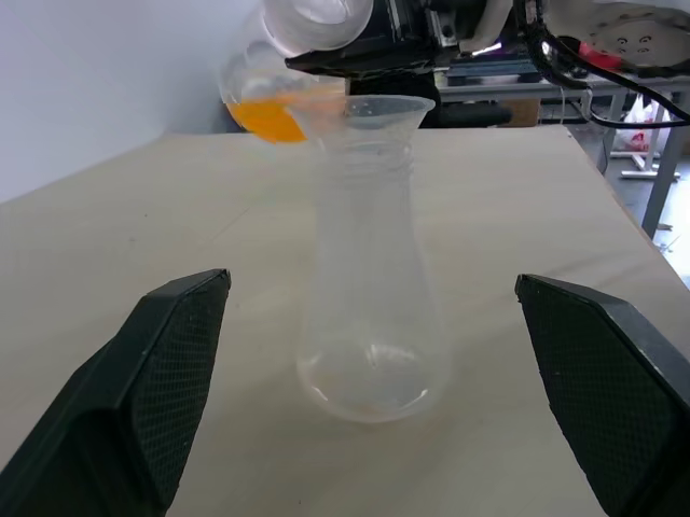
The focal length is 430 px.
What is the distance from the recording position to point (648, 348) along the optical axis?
0.210 ft

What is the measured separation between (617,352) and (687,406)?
13 millimetres

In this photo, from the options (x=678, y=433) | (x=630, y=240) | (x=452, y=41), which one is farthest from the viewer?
(x=630, y=240)

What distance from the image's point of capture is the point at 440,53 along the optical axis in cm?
20.1

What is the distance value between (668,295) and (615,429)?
31.0 centimetres

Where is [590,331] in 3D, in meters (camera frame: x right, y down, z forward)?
(0.043, 0.013, 0.074)

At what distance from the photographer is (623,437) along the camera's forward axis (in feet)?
0.22

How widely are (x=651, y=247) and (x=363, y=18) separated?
337mm

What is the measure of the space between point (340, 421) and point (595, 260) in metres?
0.27

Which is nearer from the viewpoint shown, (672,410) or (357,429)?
(672,410)

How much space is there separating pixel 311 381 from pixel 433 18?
0.20 m

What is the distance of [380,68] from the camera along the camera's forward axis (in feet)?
0.64

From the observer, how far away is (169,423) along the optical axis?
0.07 meters

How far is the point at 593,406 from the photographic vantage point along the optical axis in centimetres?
7.3

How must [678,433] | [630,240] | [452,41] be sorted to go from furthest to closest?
[630,240], [452,41], [678,433]

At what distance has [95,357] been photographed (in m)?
0.06

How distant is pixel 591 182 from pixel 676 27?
297 millimetres

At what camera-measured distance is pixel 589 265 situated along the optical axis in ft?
1.16

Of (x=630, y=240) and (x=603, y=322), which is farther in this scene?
(x=630, y=240)

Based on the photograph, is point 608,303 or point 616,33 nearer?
point 608,303

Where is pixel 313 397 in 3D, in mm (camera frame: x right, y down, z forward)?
(-17, 77, 236)

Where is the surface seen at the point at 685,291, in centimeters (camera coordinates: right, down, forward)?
(25.4, 2.4, 31.2)

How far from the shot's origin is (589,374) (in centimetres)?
7.5
